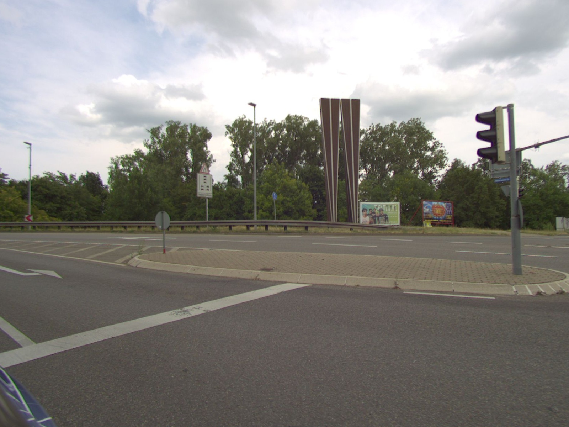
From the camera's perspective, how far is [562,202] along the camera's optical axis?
64840mm

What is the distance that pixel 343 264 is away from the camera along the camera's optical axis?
28.5 feet

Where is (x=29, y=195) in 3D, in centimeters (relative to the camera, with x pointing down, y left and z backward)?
(-260, 3710, -5302)

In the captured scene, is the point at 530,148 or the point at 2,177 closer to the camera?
the point at 530,148

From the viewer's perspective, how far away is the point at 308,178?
7739cm

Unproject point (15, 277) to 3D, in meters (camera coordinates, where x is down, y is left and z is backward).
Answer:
(1.45, 6.26, -8.49)

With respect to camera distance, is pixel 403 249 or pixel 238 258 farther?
pixel 403 249

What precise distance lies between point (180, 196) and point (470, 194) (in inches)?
2291

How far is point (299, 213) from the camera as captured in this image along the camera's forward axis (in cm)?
6868

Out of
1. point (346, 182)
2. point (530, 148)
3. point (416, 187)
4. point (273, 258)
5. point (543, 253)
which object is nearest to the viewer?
point (273, 258)

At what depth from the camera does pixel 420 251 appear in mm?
12399

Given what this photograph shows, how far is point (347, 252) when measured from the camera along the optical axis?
12.6 meters

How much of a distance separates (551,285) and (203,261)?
775 centimetres

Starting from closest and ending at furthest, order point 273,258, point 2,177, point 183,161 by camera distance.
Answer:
point 273,258 → point 2,177 → point 183,161

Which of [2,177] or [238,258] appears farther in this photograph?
[2,177]

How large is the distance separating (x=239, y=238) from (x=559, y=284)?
49.3 ft

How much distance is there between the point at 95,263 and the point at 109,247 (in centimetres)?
562

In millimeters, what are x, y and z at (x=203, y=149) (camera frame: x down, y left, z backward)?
(-13354, 17231, -76894)

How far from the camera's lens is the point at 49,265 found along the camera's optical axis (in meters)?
10.3

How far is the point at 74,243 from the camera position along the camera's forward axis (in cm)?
1861

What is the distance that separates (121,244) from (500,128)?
1604 centimetres

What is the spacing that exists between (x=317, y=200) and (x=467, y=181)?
30.0 metres

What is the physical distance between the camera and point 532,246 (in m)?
13.8
